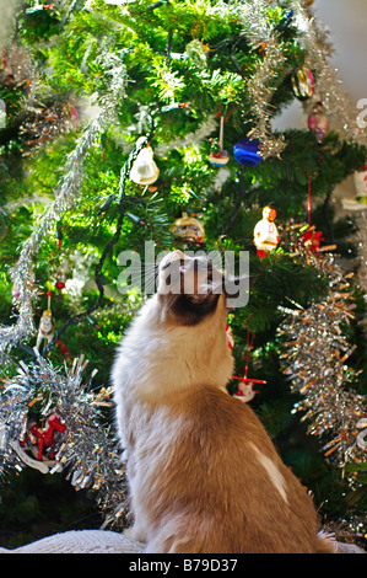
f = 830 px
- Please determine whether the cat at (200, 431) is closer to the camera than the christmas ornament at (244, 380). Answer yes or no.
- yes
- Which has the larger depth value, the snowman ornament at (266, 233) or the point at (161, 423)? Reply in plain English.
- Of the snowman ornament at (266, 233) and the point at (161, 423), the more distant from the viewpoint is the snowman ornament at (266, 233).
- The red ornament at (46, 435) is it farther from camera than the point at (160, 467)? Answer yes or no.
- yes
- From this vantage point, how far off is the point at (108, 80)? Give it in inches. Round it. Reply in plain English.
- From where the picture was taken, the point at (108, 80) is about 44 inches away.
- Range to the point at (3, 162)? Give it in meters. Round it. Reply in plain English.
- The z-distance from the camera to the point at (3, 162) is 1.19 meters.
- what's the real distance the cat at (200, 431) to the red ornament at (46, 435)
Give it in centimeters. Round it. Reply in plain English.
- The red ornament at (46, 435) lies at a distance from the cat at (200, 431) of about 26 centimeters.
